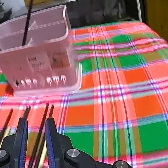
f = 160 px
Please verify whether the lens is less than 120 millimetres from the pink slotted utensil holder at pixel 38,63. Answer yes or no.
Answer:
no
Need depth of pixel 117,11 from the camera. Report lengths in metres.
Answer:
1.512 metres
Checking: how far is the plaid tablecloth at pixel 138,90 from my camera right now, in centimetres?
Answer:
26.4 centimetres
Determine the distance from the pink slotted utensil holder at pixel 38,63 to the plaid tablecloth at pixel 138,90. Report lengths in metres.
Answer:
0.179 metres
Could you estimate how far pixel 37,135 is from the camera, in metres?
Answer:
0.225 metres
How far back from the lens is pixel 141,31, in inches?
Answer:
17.9 inches
